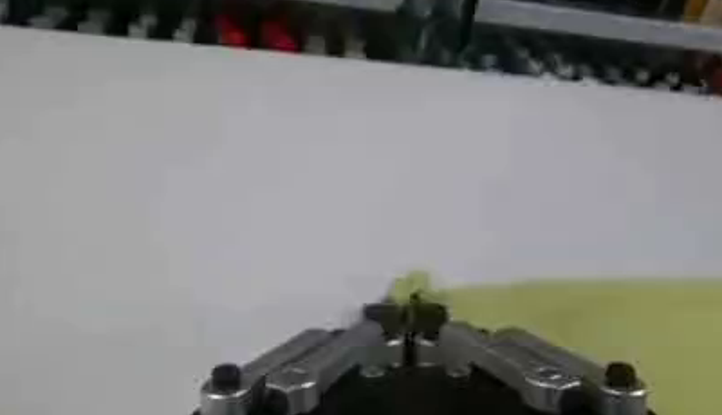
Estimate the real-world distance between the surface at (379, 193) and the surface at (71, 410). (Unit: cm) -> 16.8 centimetres
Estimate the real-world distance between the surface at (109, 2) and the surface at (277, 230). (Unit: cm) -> 93.9 centimetres
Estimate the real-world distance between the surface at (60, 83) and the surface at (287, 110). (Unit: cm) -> 13.0 centimetres
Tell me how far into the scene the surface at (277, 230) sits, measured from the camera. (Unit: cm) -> 26.4 centimetres
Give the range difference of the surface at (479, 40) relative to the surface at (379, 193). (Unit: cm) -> 88.0 centimetres
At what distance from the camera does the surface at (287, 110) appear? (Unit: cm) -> 35.8 centimetres
